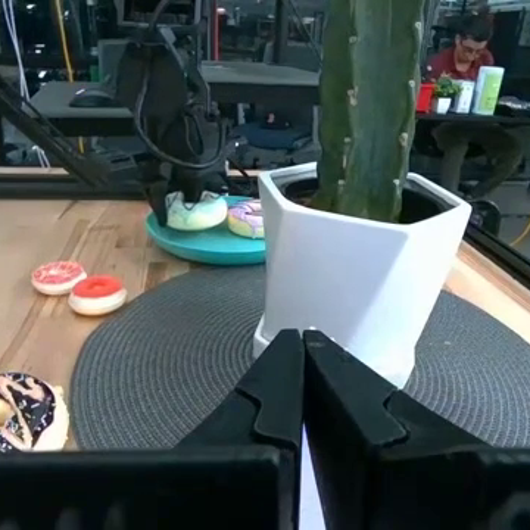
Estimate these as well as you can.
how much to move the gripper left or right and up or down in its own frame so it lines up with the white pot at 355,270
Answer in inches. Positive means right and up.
(+2.0, -1.9)
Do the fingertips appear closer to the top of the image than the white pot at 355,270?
no
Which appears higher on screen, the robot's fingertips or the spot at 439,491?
the robot's fingertips
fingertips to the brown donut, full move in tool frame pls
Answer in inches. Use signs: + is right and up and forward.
(-6.2, -4.9, +5.3)
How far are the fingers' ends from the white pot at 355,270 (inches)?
7.5
